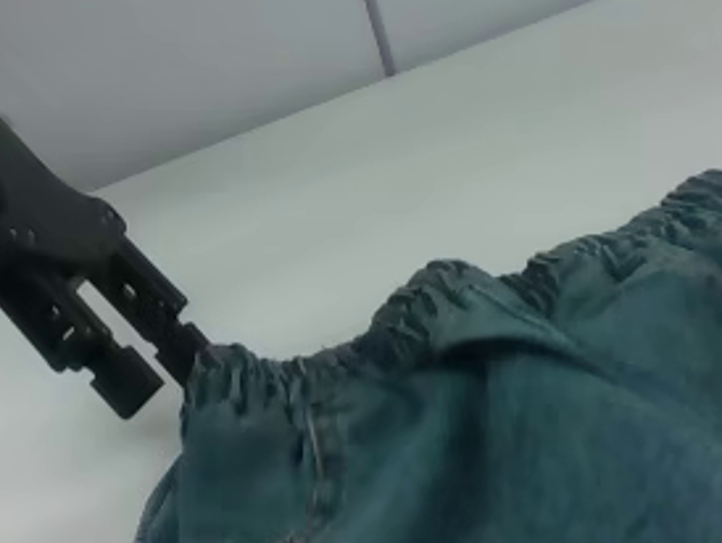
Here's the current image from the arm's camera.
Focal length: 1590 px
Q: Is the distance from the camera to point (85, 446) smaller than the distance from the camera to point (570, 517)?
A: No
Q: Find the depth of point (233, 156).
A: That's 872 mm.
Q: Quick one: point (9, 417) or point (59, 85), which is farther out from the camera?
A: Point (59, 85) is farther.
